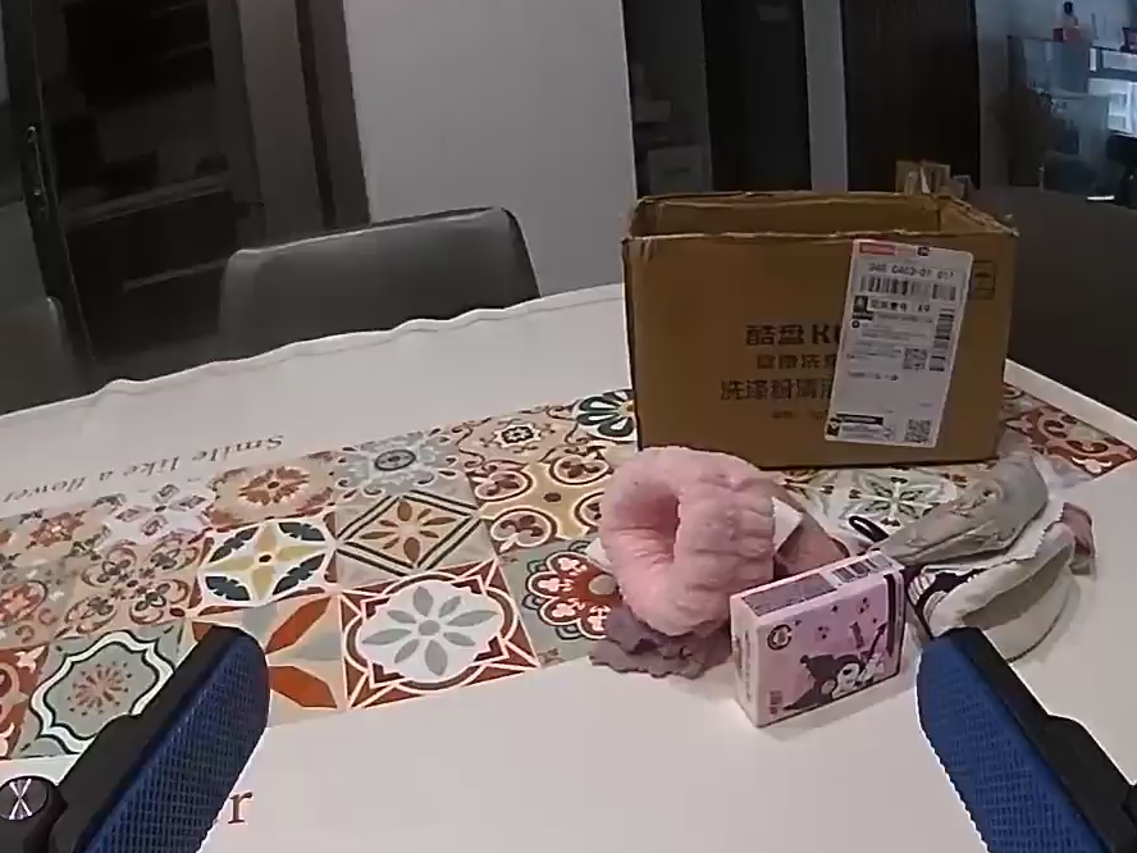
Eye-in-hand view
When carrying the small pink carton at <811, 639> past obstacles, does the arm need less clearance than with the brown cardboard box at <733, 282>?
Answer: yes
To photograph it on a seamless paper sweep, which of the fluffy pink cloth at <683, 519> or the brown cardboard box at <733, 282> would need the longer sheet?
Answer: the brown cardboard box
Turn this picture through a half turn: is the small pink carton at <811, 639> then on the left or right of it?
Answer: left
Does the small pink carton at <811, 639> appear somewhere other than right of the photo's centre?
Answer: no
